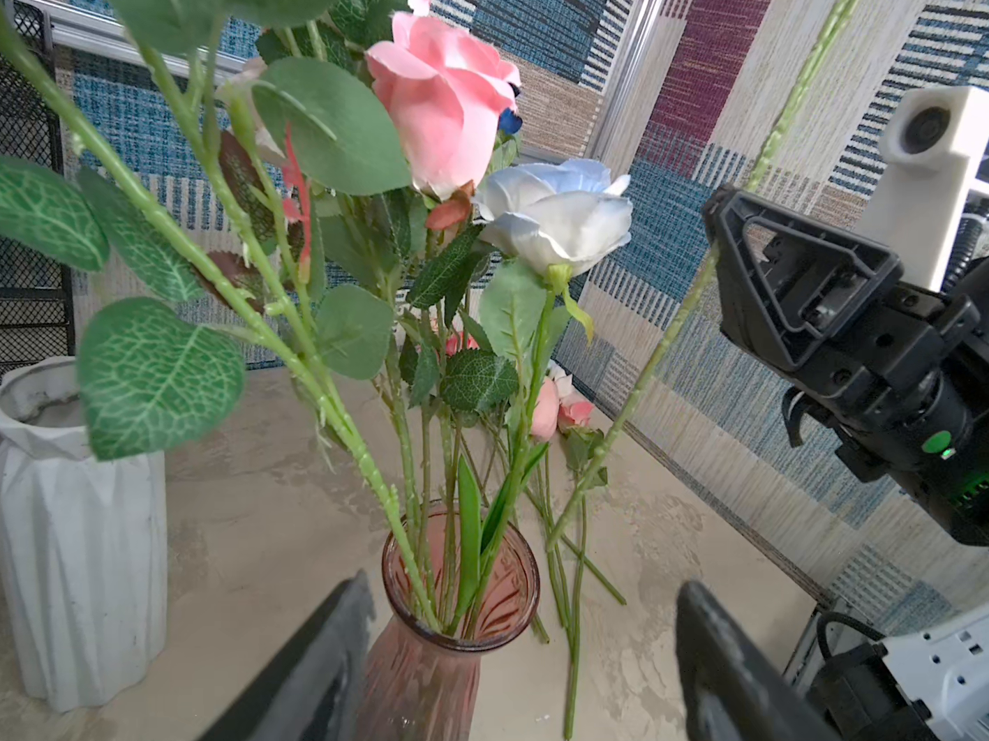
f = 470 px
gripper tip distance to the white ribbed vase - 32 centimeters
